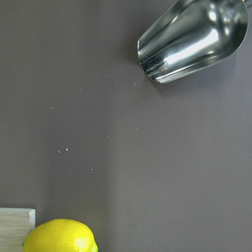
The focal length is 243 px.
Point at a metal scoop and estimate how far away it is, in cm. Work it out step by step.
Pixel: (194, 39)
Endpoints: (137, 56), (246, 11)
Apparent size = sqrt((246 - 137)^2 + (56 - 11)^2) = 118 px
Physical size ≈ 15.0 cm
Depth = focal length * physical size / apparent size = 243 * 15.0 / 118 = 30.9 cm
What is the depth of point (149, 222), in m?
0.347
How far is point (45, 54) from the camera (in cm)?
33.9
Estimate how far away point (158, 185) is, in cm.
34.7
